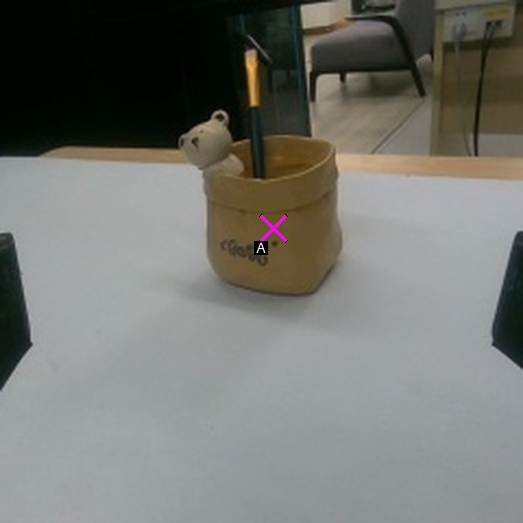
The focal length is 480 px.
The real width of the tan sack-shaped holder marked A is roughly 7.5 centimeters.
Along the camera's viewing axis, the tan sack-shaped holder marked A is 26.1 centimeters out.
